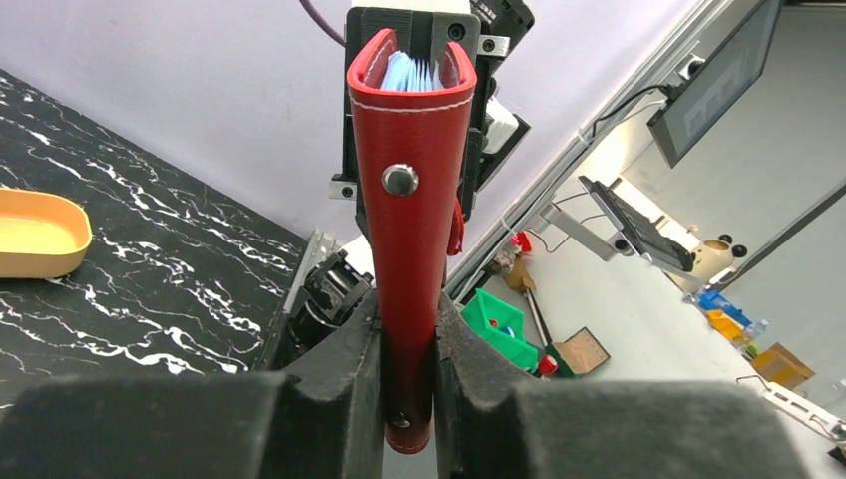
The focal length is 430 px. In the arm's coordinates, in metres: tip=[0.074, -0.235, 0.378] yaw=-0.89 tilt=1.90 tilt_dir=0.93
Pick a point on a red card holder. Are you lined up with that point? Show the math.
Red card holder: at (409, 125)
Where the gripper would land if lowered straight down: below the picture
Error right in the picture ≈ -0.039 m
Error up in the picture ≈ -0.048 m, after correcting for the viewing angle (in raw pixels, the point is above the landing spot)
Picture right, in the arm's axes = (cos(yaw), sin(yaw)) = (cos(-0.89), sin(-0.89)) = (0.629, -0.777)
Picture up, in the arm's axes = (-sin(yaw), cos(yaw)) = (0.777, 0.629)
Move = error right × picture right + error up × picture up = -0.039 × (0.629, -0.777) + (-0.048) × (0.777, 0.629) = (-0.062, 0.000) m
Target = tip + move = (0.074, -0.235) + (-0.062, 0.000) = (0.012, -0.235) m
Length of the move = √((-0.062)² + 0.000²) = 0.062 m
Lined up (within 0.02 m)? 0.062 ≥ 0.02, so no
